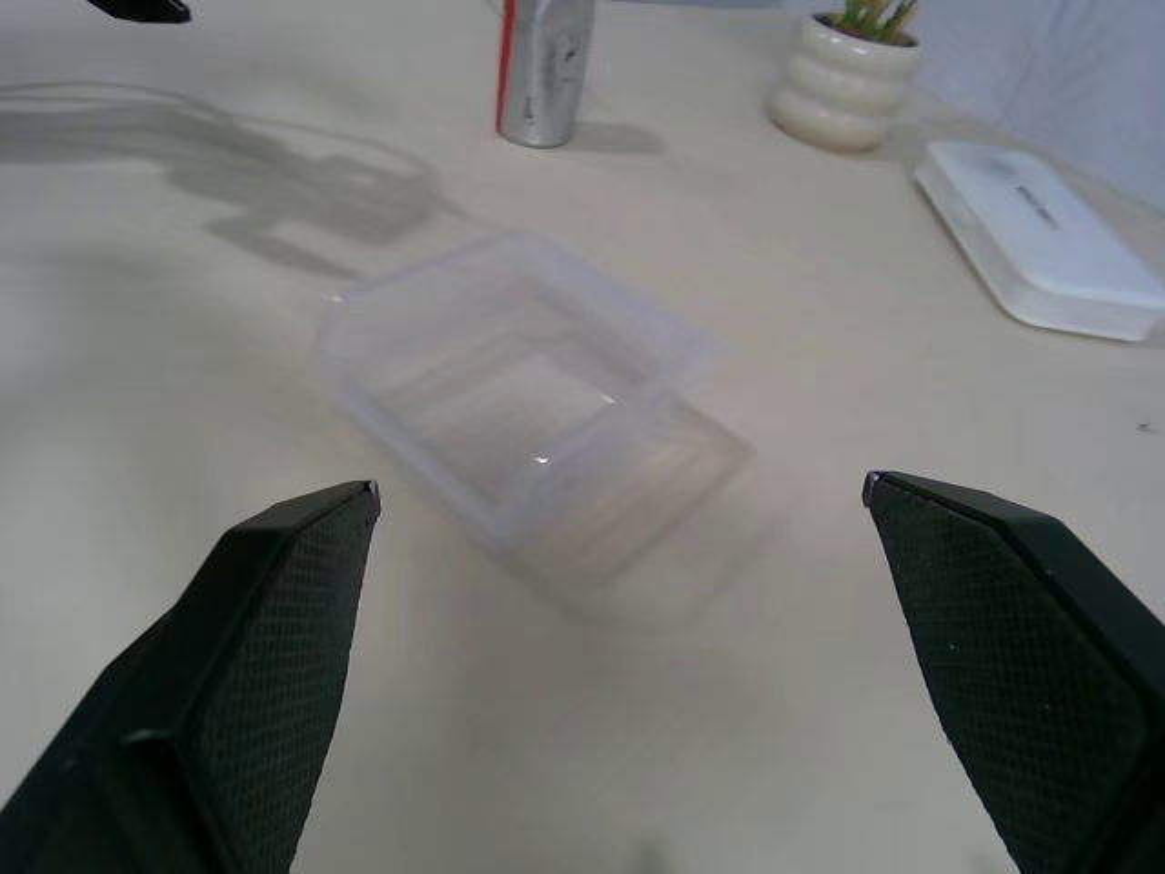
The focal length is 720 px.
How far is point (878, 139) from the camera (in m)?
0.556
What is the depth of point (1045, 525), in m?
0.074
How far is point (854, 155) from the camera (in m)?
0.560
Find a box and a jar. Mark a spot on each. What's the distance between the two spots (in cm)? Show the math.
Box: at (519, 410), depth ~ 27.7 cm
Jar: at (545, 68), depth ~ 43.1 cm
Offset in the image plane ~ 21.0 cm
Depth offset = 43.1 - 27.7 = 15.4 cm
Distance = sqrt(offset in the image plane**2 + depth offset**2) = sqrt(21.0**2 + 15.4**2) = 26.0 cm
